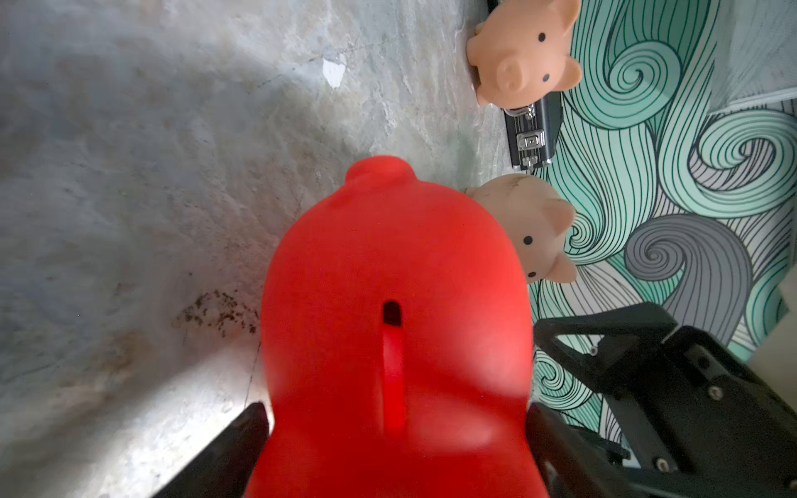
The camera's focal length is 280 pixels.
How far is the fingertip position from the peach-pink piggy bank seen at (519, 47)? Reply in plain English.
Straight-line range from the fingertips to the peach-pink piggy bank seen at (519, 47): 346 mm.
how much left or right till im lined up with the red piggy bank seen at (408, 296)
Reply in plain English.
For the fingers to line up with the red piggy bank seen at (408, 296), the hand should shift 4 mm right.
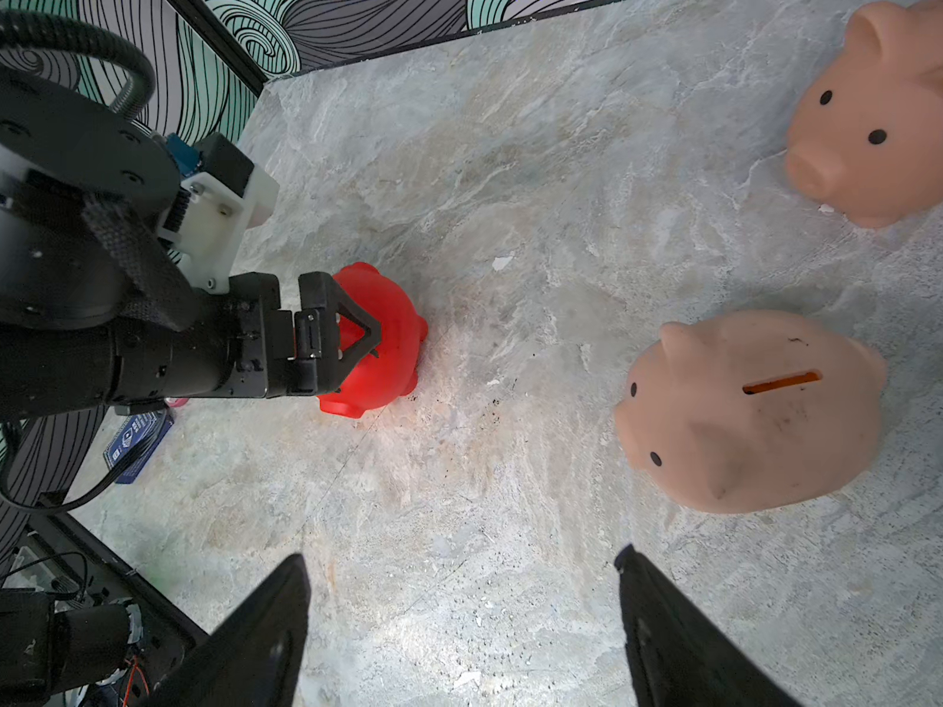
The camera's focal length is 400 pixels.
How far is the fingertip position from the red piggy bank seen at (382, 379)? Reply in plain English.
Straight-line range from the fingertips to the red piggy bank seen at (382, 379): 244 mm.
how much left or right till im lined up with the peach-pink piggy bank seen at (748, 410)
Reply in plain English.
For the fingers to line up with the peach-pink piggy bank seen at (748, 410), the hand should shift 138 mm right.
